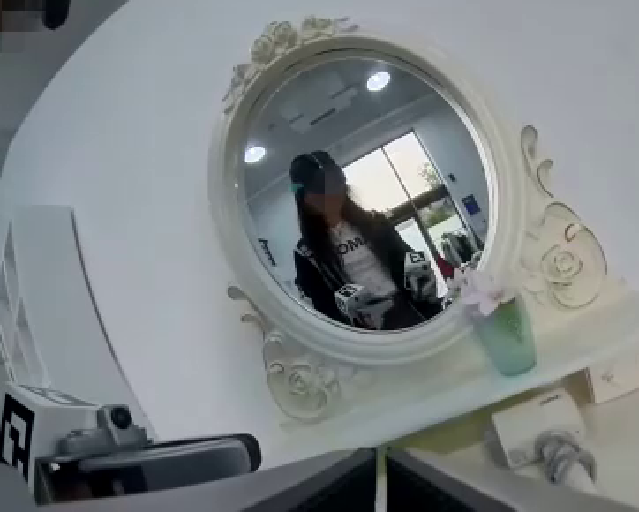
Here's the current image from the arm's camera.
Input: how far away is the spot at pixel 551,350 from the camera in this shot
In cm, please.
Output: about 27 cm
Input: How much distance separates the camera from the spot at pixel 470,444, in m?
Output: about 0.29 m
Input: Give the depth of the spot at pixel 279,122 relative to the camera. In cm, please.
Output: about 55 cm
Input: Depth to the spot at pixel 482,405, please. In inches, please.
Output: about 10 in
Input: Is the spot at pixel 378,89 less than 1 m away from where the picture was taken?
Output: yes
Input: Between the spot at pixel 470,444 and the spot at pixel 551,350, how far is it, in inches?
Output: about 7 in
